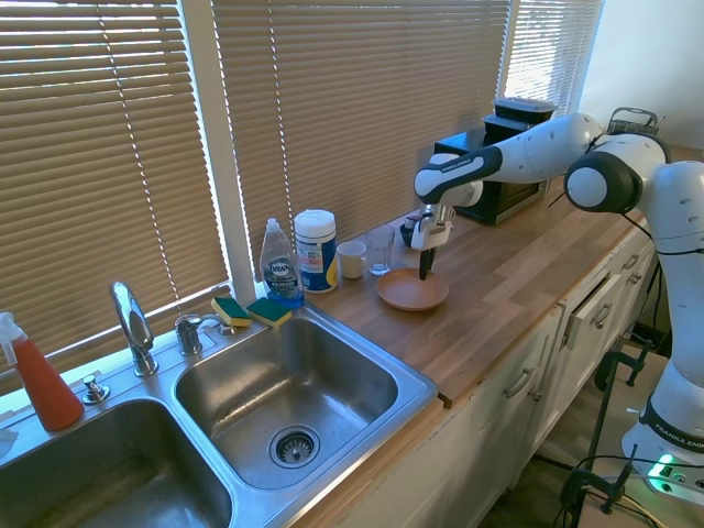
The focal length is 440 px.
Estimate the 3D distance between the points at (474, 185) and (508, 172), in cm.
17.2
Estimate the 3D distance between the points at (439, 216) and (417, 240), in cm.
9.5
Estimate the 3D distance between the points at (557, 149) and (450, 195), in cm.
28.1
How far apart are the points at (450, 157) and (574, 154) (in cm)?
37.0
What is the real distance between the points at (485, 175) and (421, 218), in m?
0.251
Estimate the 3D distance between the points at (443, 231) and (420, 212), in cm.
10.5
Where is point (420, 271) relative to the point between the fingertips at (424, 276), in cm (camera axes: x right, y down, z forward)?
-1.3, -1.6, -2.0
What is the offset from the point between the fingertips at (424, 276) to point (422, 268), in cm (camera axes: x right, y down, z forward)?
-0.7, -2.2, -2.7
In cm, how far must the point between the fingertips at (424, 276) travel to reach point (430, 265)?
3.7
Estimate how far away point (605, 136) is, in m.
0.800
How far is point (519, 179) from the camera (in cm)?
92.6
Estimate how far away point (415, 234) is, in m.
1.158
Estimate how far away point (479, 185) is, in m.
1.091
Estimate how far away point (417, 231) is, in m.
1.154
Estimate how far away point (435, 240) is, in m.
1.221
